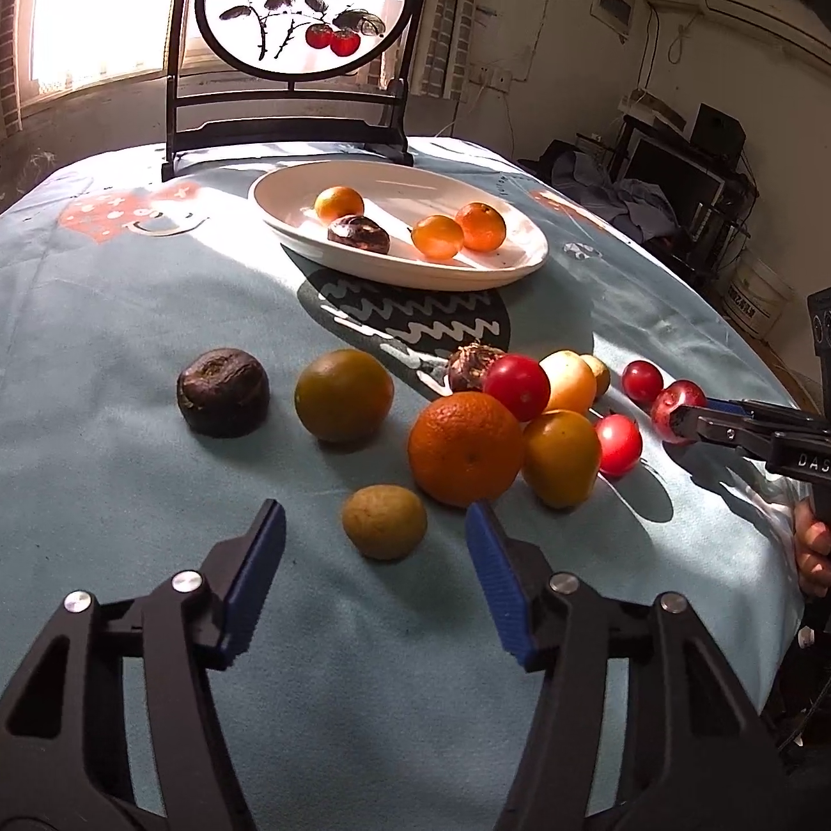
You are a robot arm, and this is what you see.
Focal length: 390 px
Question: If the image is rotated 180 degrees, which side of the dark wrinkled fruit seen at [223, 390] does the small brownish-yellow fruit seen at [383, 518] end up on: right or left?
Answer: Left

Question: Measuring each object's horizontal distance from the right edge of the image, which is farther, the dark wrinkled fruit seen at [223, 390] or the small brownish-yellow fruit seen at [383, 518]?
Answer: The dark wrinkled fruit

